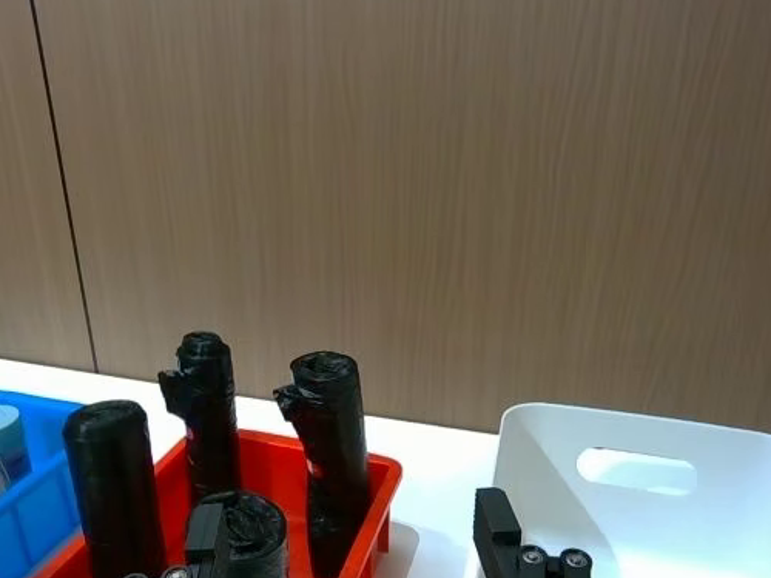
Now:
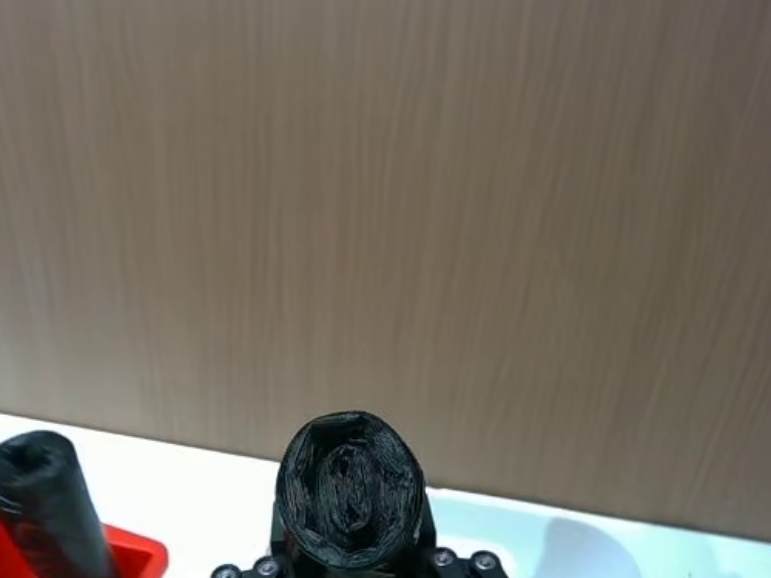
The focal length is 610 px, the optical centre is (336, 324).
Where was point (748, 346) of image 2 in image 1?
out of view
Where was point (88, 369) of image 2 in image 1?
[288, 347]
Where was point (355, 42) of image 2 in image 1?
[539, 64]
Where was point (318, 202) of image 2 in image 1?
[501, 196]
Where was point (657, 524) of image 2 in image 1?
out of view
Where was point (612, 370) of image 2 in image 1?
[767, 336]
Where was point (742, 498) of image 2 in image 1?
out of view
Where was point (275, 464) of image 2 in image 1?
[448, 431]
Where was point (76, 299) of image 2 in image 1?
[285, 287]
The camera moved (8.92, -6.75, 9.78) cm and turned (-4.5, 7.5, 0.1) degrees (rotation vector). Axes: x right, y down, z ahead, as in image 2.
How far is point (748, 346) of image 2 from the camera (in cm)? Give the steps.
Match in image 1: out of view, so can't triangulate
Depth by eye ≈ 43.4 cm
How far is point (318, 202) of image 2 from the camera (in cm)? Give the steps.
Match in image 1: (501, 196)
Lens distortion: small
Corrected for the turn = (501, 196) rotated by (4.5, -7.5, -0.1) degrees = (420, 149)
Shift in x = 420 − 318 = 102 px
Pixels from centre = 420 − 336 = 84 px
Depth = (focal length × move right − pixels from centre × move ahead) ÷ shift = (610 × 8.92 − 84 × 9.78) ÷ 102 = (5441.2 − 821.52) ÷ 102 = 4619.68 ÷ 102 = 45.3 cm
